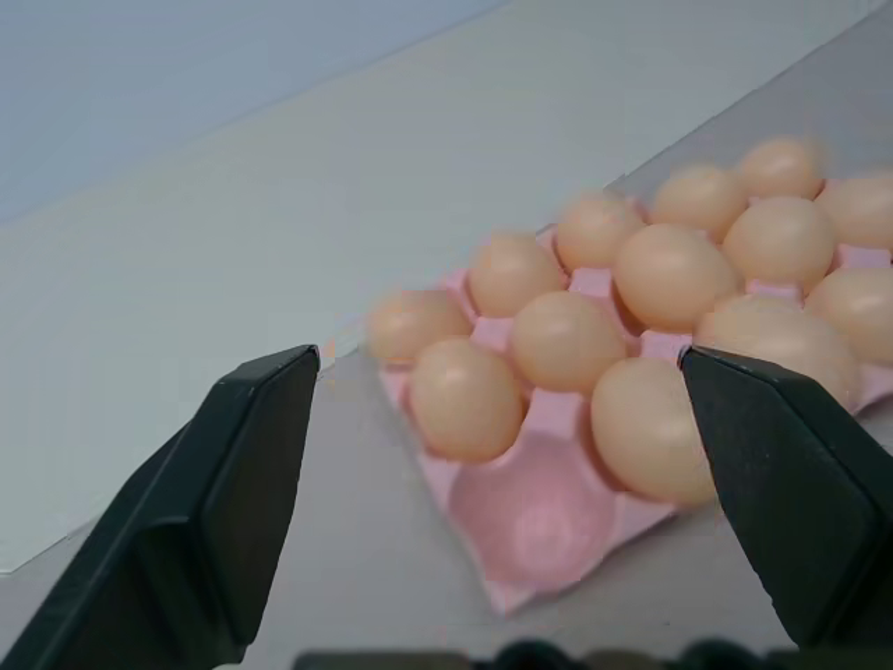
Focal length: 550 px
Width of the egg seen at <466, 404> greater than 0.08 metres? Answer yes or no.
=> No.
